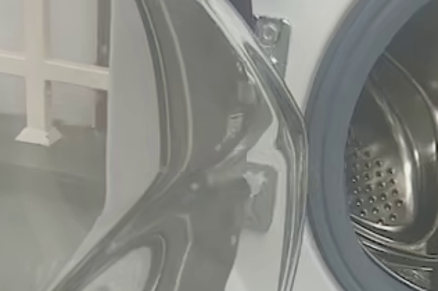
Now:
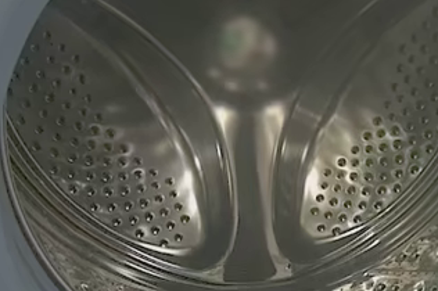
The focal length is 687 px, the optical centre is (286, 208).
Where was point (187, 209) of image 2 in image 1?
[402, 194]
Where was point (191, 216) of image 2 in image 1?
[405, 200]
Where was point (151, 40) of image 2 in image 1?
[389, 59]
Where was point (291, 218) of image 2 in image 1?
out of view
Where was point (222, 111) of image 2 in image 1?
out of view
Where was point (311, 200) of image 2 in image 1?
out of view
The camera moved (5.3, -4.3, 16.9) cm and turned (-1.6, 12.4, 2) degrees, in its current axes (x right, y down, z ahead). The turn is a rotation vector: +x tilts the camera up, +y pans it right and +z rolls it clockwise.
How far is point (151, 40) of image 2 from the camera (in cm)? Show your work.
Same point in image 1: (389, 59)
Lens distortion: small
With the camera's turn undone = (389, 59) rotated by (1.6, -12.4, -2) degrees = (234, 39)
Shift in x = 234 - 151 = 83 px
Pixels from centre = 234 - 286 = -52 px
Depth = (focal length * move right - pixels from centre * move ahead) / shift = (687 * 5.3 - (-52) * 16.9) / 83 = (3641.1 - (-878.8)) / 83 = 4519.9 / 83 = 54.5 cm
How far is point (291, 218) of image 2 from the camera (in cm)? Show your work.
Same point in image 1: out of view, so can't triangulate
Estimated depth: about 62.6 cm
